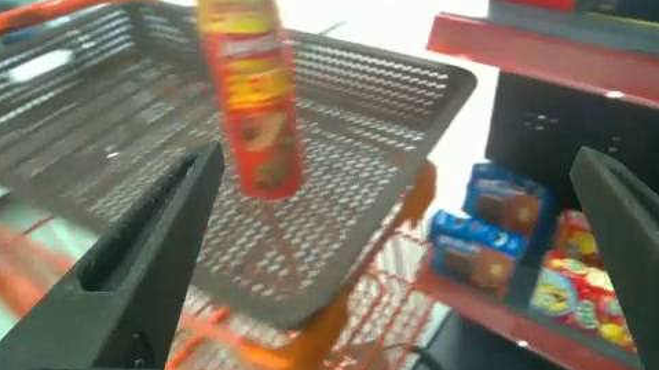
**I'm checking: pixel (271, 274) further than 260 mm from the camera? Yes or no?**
yes

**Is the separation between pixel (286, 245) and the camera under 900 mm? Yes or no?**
yes

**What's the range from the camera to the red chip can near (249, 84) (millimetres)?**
354 mm.

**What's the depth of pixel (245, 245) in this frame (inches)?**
Maybe 16.1 in.

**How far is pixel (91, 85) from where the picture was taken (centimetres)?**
Approximately 62.0 cm.

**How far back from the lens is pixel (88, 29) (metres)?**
Roughly 0.624 m.

